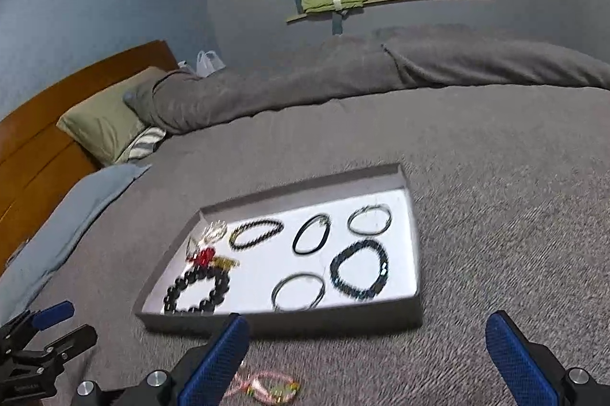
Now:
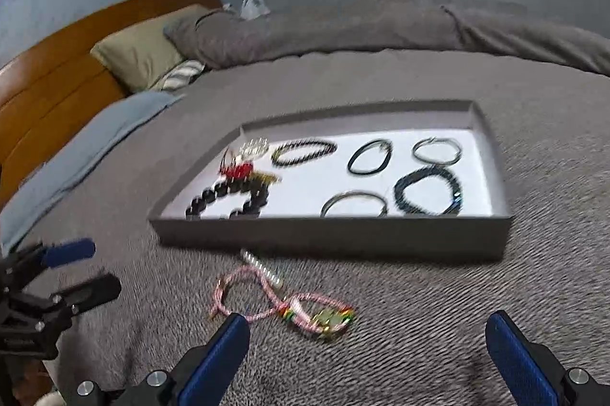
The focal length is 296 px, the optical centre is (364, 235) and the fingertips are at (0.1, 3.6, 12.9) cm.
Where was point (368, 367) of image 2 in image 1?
out of view
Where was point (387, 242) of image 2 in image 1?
[323, 324]
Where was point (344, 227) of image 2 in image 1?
[289, 317]
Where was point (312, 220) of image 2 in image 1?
[264, 313]
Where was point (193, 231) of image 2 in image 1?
[173, 323]
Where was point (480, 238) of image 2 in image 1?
[395, 314]
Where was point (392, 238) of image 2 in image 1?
[326, 321]
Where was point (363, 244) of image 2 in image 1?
[305, 327]
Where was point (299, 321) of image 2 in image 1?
[259, 396]
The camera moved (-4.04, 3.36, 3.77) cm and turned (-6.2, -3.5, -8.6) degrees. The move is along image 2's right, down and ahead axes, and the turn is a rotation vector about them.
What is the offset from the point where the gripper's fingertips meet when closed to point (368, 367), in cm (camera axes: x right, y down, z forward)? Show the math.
In image 1: out of view, so can't triangulate
Depth by eye: about 13.6 cm
Right of the camera: about 0.2 cm
Down from the camera: about 6.6 cm
Offset = (right, down, depth) - fingertips = (0.2, 6.6, 13.6) - (0.1, 3.6, 12.9) = (0.1, 3.0, 0.7) cm
If I closed now, would that point be between the fingertips? no
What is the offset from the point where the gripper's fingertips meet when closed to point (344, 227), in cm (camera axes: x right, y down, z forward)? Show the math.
In image 1: (289, 317)
Lens distortion: too large to triangulate
Depth by eye: about 17.2 cm
Right of the camera = (x - centre x) * depth / focal length = (344 - 364) * 17.2 / 296 = -1.2 cm
Down from the camera = (y - centre y) * depth / focal length = (227 - 235) * 17.2 / 296 = -0.5 cm
Offset = (right, down, depth) - fingertips = (-1.2, -0.5, 17.2) - (0.1, 3.6, 12.9) = (-1.3, -4.1, 4.3) cm
If I closed now, would that point be between the fingertips? no
